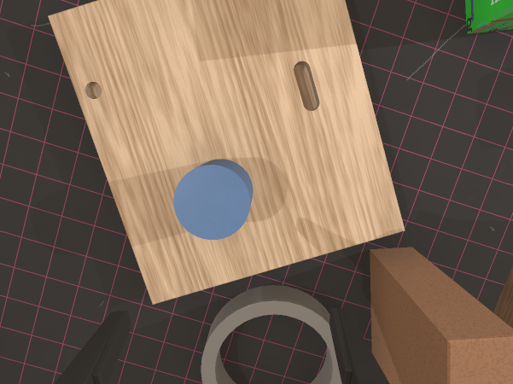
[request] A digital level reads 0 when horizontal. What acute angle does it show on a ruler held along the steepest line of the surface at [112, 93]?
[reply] 0 deg
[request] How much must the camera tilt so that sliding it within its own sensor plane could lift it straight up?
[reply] 80 deg
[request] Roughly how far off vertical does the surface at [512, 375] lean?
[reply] 90 deg
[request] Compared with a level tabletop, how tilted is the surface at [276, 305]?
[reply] 1 deg
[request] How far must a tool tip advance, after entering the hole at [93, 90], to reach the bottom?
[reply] 0.5 centimeters
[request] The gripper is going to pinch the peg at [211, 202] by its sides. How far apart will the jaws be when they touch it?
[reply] 3.9 centimeters
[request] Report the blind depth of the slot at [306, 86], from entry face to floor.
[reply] 1.3 centimeters
